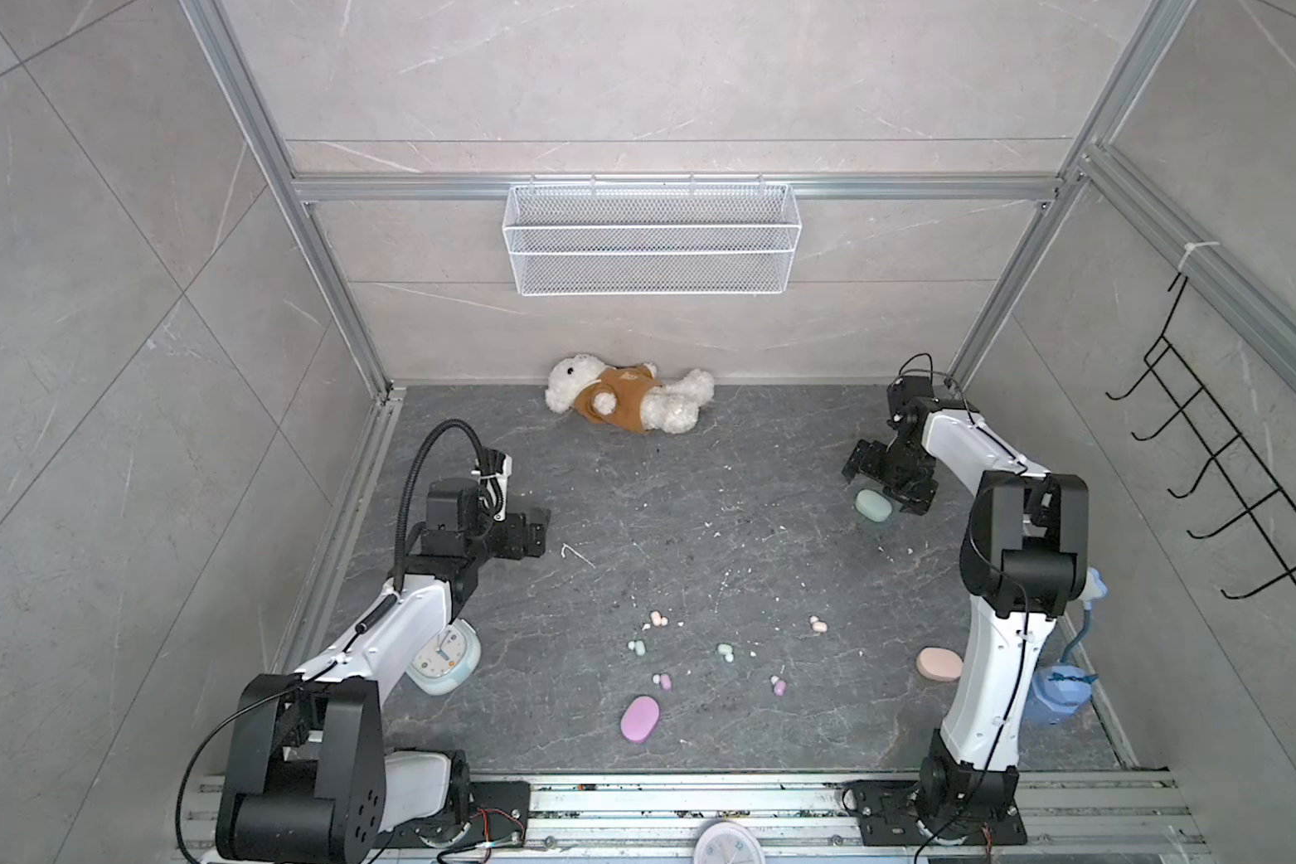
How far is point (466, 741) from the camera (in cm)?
81.2
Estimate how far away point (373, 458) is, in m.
1.145
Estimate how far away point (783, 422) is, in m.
1.173
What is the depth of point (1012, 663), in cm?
60.7
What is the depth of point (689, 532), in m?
1.016
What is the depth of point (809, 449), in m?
1.133
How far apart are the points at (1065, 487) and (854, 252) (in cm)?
59.4
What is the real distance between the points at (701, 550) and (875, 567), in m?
0.280
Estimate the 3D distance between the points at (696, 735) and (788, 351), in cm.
73.3
